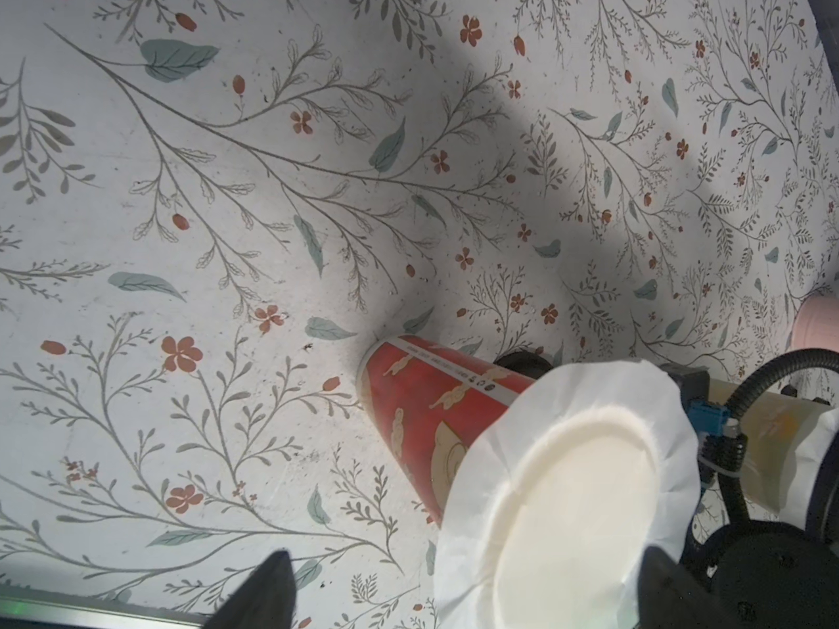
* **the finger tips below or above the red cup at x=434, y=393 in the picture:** below
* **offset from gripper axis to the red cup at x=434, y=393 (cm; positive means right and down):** -1.2, 3.1
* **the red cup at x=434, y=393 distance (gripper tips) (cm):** 11.0
